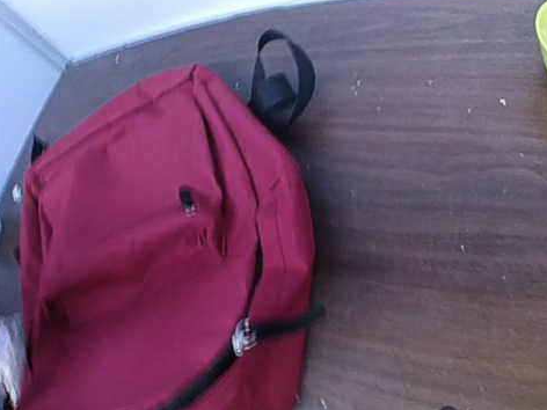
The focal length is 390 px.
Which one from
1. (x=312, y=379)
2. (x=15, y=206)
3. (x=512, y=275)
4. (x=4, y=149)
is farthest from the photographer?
(x=4, y=149)

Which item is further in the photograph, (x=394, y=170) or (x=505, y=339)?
(x=394, y=170)

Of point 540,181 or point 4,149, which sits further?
point 4,149

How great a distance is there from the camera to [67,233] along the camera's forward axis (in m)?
0.361

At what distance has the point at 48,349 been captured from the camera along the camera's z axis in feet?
1.100

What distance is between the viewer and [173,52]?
1.747ft

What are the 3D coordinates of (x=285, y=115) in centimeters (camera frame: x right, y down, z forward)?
(1.1, -7.9, 34.1)

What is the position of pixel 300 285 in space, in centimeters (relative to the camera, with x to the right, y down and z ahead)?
(1.8, 5.3, 25.4)

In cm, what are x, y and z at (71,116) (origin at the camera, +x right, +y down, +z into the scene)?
(-34.5, -15.5, 60.2)

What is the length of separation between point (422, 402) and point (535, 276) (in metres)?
0.116

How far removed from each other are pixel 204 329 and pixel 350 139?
7.87 inches

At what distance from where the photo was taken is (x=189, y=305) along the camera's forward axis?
28.4 centimetres

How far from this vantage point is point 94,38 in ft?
2.186

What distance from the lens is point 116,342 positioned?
29.7cm

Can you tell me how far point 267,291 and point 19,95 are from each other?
2.430ft

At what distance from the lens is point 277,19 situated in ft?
1.516

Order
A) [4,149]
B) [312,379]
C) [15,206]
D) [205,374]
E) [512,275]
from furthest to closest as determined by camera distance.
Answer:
[4,149] > [15,206] > [312,379] > [512,275] > [205,374]

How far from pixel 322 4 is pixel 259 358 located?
16.03 inches

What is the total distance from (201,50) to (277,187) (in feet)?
0.985

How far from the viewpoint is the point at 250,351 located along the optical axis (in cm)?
22.0

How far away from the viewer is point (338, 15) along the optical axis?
417mm

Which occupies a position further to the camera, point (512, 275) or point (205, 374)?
point (512, 275)

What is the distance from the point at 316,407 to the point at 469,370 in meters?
0.110
